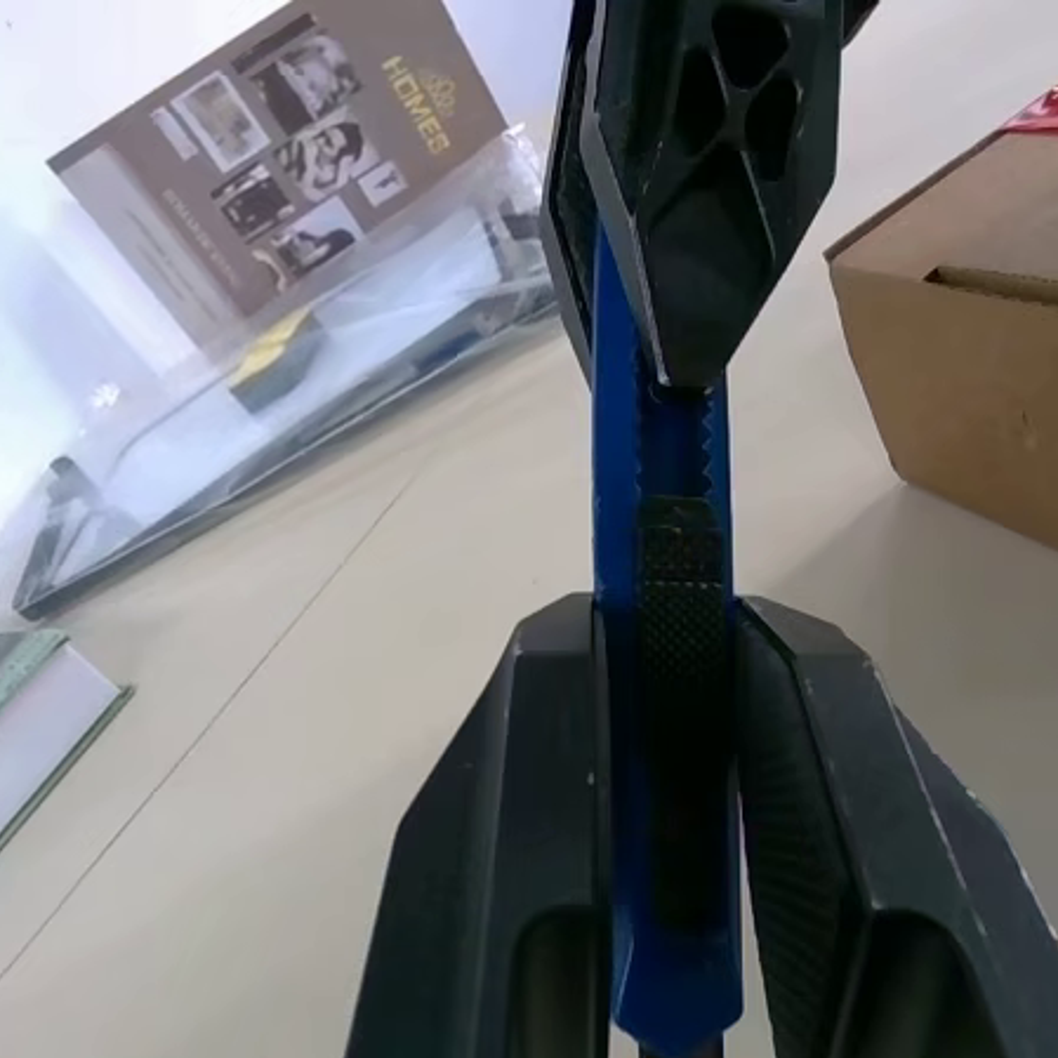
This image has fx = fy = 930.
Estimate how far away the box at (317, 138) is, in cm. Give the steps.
Actual size: about 26.4 cm
Opposite edges: (130, 261), (462, 45)
Size in the image = sqrt((462 - 130)^2 + (261 - 45)^2) = 396 px
Depth = focal length * actual size / size in the image = 930 * 26.4 / 396 = 62.0 cm
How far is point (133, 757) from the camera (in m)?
0.305
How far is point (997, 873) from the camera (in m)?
0.061
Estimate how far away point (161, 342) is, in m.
0.697
